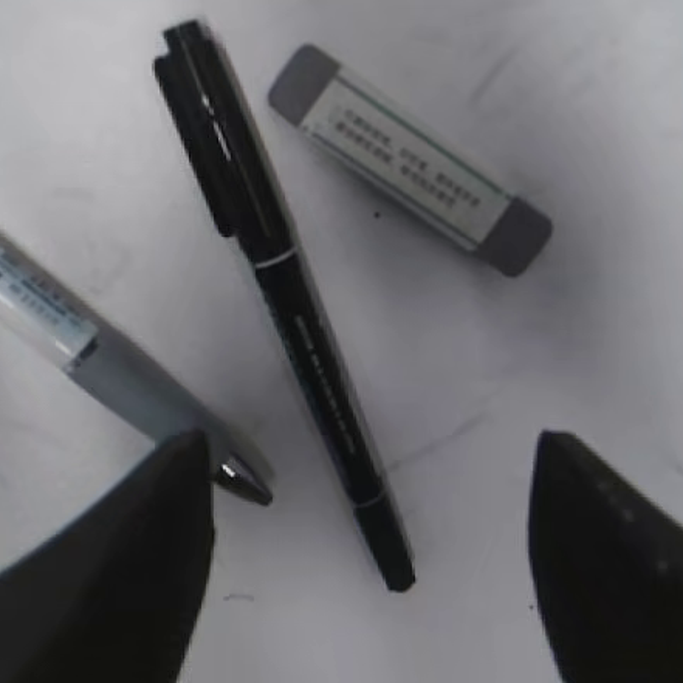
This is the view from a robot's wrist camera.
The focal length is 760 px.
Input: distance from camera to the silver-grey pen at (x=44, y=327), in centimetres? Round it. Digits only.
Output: 16
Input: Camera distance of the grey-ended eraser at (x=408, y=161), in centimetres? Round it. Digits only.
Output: 16
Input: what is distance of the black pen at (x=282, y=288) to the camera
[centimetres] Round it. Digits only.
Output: 16
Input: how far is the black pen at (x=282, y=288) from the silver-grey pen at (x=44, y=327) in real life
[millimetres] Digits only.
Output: 52
